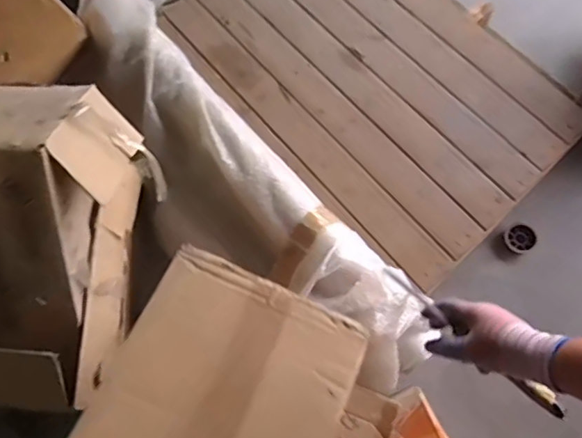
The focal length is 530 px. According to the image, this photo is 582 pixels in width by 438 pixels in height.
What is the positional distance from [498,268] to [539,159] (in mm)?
290

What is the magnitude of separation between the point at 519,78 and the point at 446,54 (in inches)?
7.95

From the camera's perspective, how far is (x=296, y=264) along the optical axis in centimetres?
114.3

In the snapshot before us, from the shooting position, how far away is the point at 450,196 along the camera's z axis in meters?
1.306

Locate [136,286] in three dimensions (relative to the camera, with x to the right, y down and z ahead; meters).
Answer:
(-0.379, 0.165, 1.289)

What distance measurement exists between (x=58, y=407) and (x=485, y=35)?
1.382 meters

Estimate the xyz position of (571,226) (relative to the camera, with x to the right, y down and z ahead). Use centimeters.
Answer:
(73.0, 2.0, 137.5)

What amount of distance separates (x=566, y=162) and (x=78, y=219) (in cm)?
121.3

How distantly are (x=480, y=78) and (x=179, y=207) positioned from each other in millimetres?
862

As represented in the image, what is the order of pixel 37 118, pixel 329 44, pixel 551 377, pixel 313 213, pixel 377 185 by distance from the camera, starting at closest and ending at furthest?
pixel 551 377, pixel 37 118, pixel 313 213, pixel 377 185, pixel 329 44

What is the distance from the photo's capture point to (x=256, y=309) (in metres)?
0.732

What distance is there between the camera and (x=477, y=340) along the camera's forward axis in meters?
0.560

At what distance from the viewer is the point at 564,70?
4.767 ft

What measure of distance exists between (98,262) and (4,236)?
0.685 feet

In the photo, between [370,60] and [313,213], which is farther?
[370,60]

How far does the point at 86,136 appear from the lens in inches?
37.95

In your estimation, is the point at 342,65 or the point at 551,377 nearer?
the point at 551,377

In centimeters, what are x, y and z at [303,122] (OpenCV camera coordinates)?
(3.3, -25.9, 140.8)

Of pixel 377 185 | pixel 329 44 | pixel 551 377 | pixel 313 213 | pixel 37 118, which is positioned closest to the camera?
pixel 551 377

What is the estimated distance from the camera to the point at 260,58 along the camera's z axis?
1.476 metres

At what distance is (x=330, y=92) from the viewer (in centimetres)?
142.8

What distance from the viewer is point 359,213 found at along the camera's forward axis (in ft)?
4.295
